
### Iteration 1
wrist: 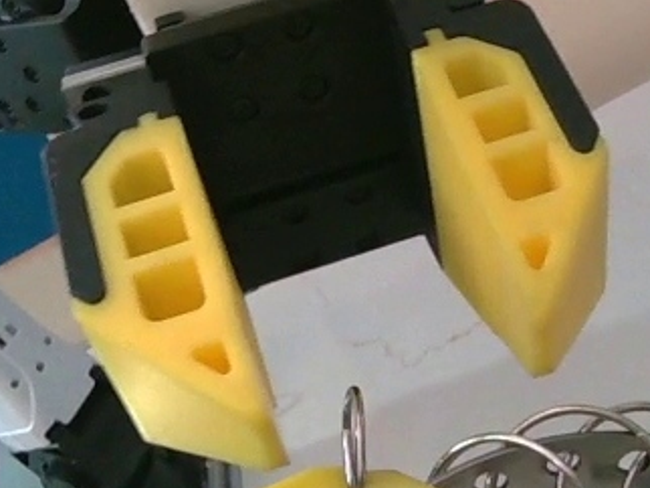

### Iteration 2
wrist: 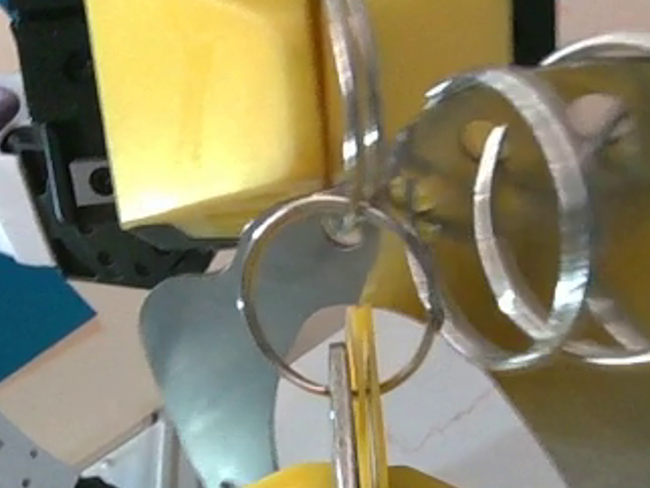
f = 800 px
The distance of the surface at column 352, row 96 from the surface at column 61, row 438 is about 33.3 in.
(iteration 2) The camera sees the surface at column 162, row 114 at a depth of 3.3 in.
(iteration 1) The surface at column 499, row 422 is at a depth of 21.1 in.
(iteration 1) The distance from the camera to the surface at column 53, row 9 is 10.2 in.
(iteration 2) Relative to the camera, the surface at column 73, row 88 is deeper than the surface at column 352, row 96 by 3.1 in.
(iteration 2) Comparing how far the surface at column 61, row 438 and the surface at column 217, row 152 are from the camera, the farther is the surface at column 61, row 438.
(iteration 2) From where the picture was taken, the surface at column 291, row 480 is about 3.4 in away.
